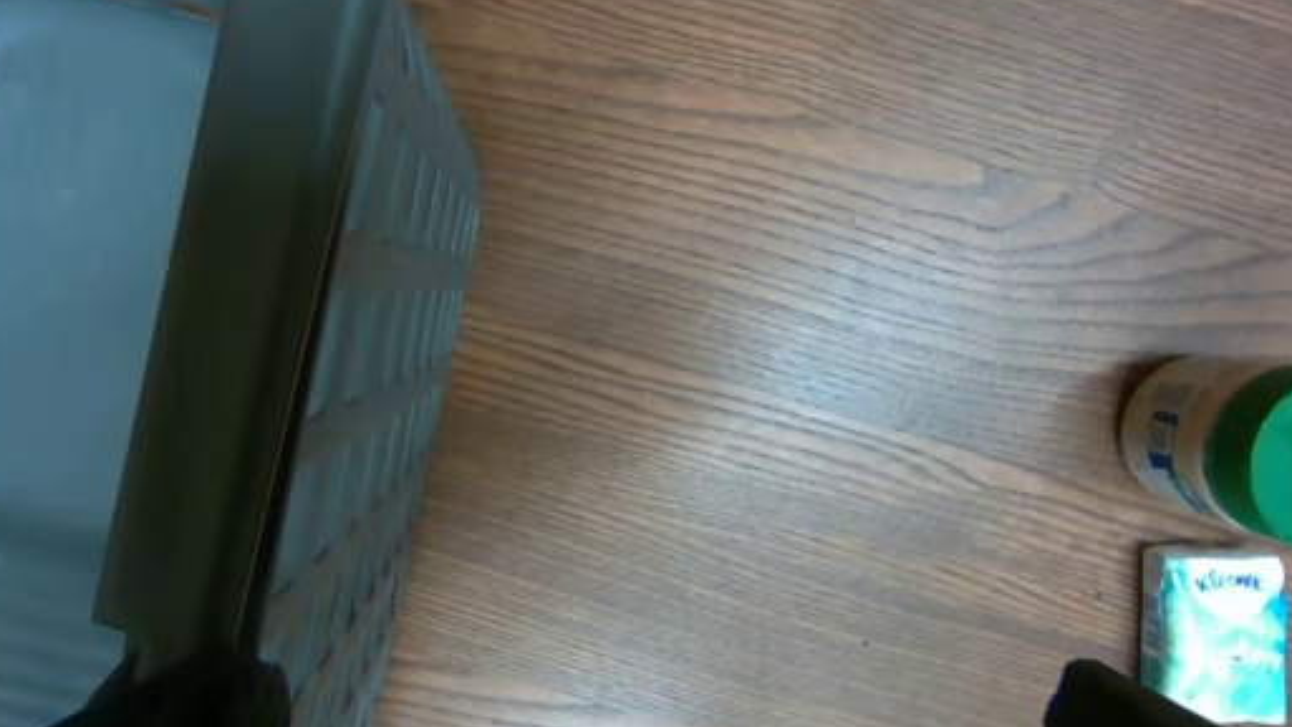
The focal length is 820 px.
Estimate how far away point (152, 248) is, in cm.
35.3
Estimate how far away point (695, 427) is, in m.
0.37
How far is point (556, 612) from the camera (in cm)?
38.5
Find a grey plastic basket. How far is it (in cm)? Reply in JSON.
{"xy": [162, 190], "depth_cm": 35.1}
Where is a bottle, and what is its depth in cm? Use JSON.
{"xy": [1285, 448], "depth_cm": 28.5}
